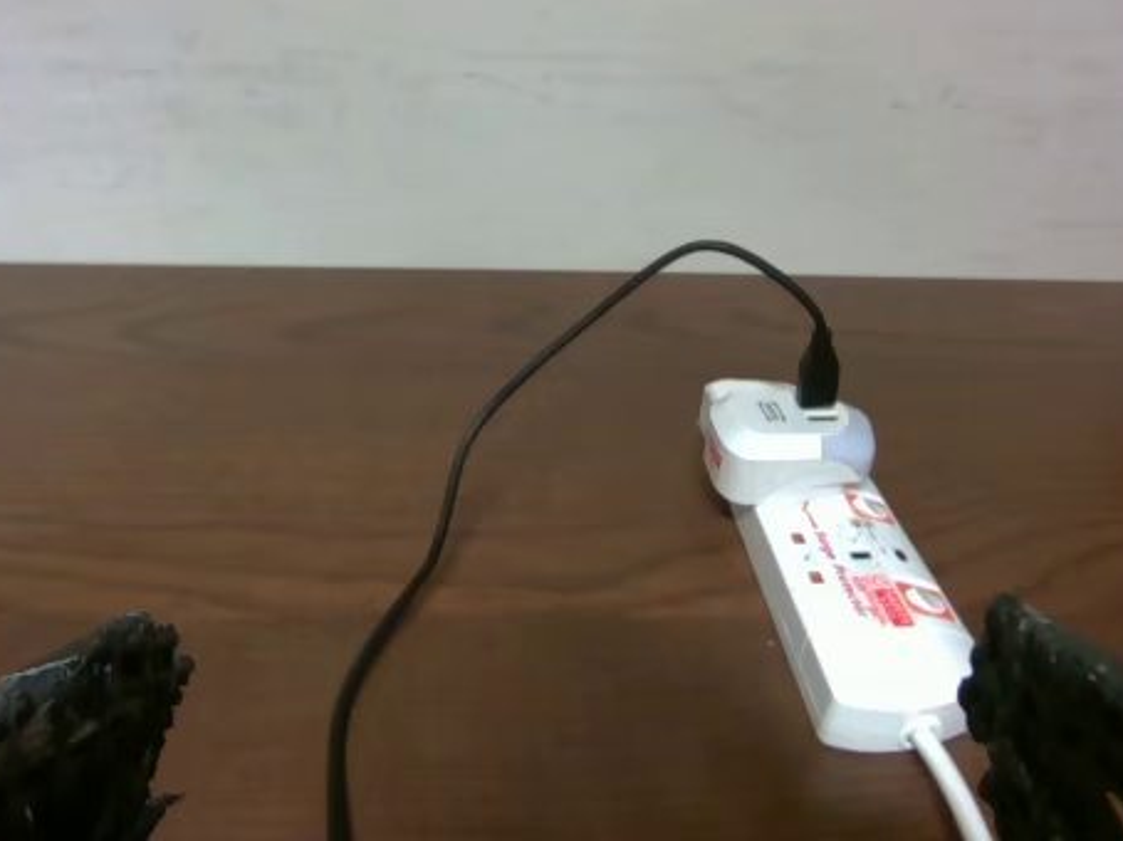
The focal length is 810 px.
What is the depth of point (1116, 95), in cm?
57.2
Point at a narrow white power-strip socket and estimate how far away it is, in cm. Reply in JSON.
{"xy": [876, 641], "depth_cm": 27.9}
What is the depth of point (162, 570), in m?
0.331
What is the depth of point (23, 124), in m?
0.538
